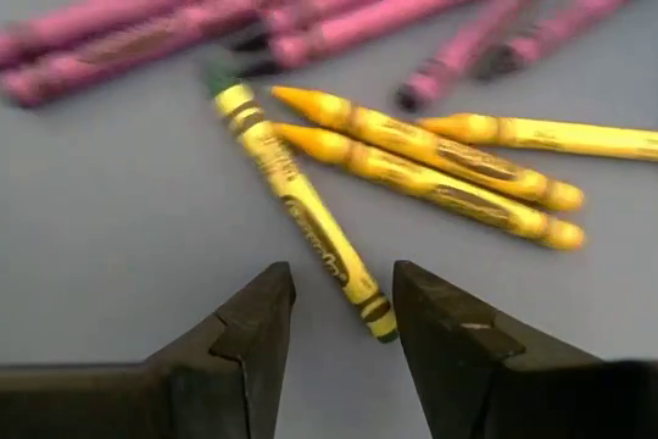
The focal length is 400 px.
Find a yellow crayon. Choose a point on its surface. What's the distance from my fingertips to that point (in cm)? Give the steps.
Where the fingertips would meet: at (337, 285), depth ≈ 10.9 cm
Yellow crayon: at (330, 110), depth ≈ 10.8 cm
Ahead = object depth − fingertip depth = 10.8 − 10.9 = -0.1 cm
Right of the fingertips ≈ -0.2 cm
Down from the fingertips ≈ -4.8 cm
Total distance = √(ahead² + right² + down²) = √((-0.1)² + (-0.2)² + (-4.8)²) = 4.8 cm
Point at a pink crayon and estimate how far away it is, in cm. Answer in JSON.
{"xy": [67, 71], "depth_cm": 10.0}
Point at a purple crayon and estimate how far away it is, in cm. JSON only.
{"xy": [444, 67], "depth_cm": 11.3}
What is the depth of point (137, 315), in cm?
10.5
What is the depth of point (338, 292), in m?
0.112
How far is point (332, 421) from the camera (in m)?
0.110
